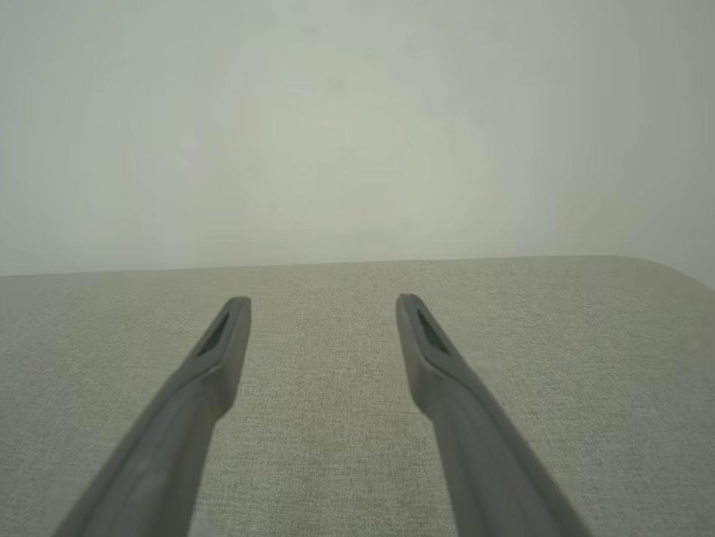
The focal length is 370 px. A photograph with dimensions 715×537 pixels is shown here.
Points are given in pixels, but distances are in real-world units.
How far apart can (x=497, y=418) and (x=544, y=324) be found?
276mm

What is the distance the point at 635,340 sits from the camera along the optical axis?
11.44 inches

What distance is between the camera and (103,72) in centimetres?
53.9

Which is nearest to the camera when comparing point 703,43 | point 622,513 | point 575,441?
point 622,513

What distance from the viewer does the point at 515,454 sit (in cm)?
6.1

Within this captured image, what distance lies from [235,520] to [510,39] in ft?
2.036

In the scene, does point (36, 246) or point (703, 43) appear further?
point (36, 246)

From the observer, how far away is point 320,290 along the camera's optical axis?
0.381m

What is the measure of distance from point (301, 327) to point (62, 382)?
19.2 centimetres

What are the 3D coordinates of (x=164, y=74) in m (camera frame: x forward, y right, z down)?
(0.540, -0.288, -0.289)

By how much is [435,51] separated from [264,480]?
1.828ft

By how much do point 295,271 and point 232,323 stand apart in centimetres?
34.8

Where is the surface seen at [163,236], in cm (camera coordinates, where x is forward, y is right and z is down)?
(63.2, -34.7, -5.7)

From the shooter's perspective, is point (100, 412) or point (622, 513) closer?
point (622, 513)

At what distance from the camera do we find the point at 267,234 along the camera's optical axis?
2.055 feet

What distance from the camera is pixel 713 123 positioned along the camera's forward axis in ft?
1.782

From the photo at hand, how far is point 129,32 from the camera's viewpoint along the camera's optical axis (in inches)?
20.50

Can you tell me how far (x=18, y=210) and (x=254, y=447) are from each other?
730 millimetres

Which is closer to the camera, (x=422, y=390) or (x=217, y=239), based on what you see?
(x=422, y=390)

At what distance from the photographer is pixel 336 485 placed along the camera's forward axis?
186 millimetres

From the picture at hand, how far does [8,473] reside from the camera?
190mm

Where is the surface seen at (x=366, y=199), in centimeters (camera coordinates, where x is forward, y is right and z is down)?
(60.0, 1.3, -11.1)

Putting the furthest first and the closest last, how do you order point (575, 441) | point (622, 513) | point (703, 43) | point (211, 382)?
point (703, 43)
point (575, 441)
point (622, 513)
point (211, 382)
